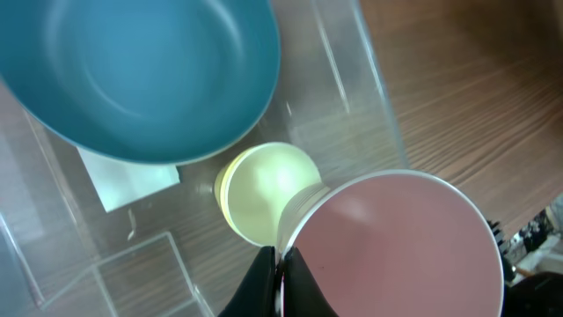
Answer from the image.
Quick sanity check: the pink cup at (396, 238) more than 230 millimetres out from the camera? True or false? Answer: False
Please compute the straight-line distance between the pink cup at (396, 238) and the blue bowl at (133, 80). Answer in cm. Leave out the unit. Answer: 24.2
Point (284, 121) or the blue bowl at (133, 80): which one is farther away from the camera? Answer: point (284, 121)
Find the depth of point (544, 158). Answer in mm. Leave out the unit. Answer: 552
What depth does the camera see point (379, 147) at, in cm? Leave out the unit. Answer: 39.0
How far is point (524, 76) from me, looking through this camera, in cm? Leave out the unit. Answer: 53.4
